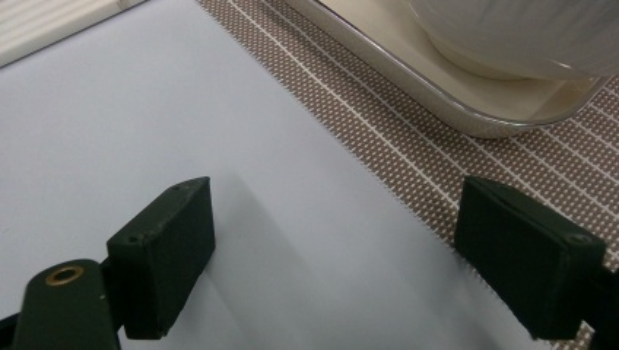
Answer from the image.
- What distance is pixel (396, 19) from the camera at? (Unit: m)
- 0.145 meters
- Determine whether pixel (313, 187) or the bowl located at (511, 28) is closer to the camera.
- The bowl located at (511, 28)
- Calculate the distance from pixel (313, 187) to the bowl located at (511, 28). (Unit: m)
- 0.073 meters
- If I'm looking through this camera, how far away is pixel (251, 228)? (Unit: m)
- 0.105 meters
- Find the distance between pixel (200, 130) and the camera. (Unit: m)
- 0.122 meters
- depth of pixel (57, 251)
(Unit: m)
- 0.102 meters
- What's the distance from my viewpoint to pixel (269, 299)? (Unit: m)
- 0.095 meters
